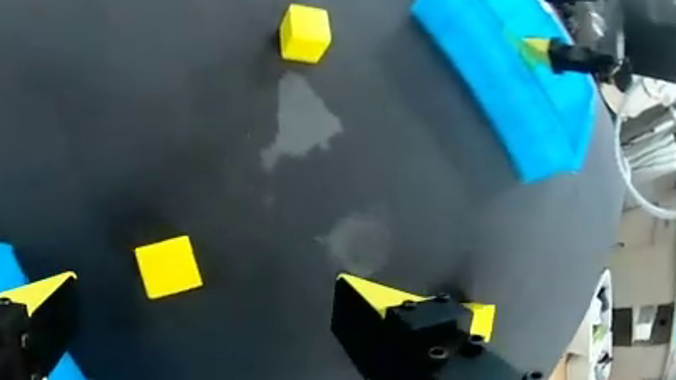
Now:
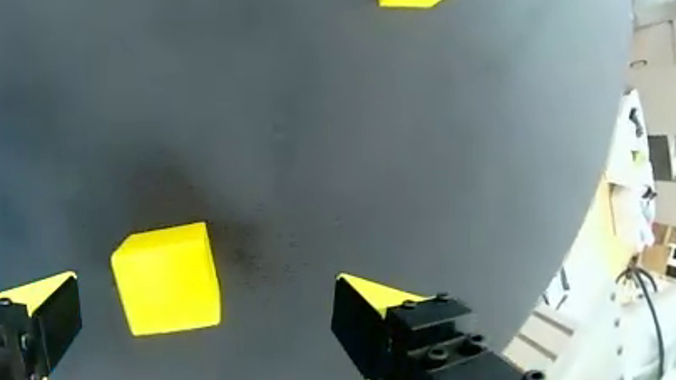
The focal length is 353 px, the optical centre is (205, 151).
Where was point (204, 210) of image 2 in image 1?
out of view
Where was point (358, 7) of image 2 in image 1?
hidden
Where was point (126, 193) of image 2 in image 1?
out of view
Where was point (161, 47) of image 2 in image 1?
[344, 363]
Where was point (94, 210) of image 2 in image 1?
out of view
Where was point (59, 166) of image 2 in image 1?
out of view
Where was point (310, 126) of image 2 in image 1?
out of view
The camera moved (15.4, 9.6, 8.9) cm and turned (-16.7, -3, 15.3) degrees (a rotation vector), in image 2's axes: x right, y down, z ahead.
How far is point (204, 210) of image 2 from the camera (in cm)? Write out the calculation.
In image 1: out of view, so can't triangulate
Estimated depth ≈ 13.6 cm
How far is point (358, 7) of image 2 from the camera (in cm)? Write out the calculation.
In image 1: hidden, so can't triangulate
Estimated depth ≈ 13.4 cm
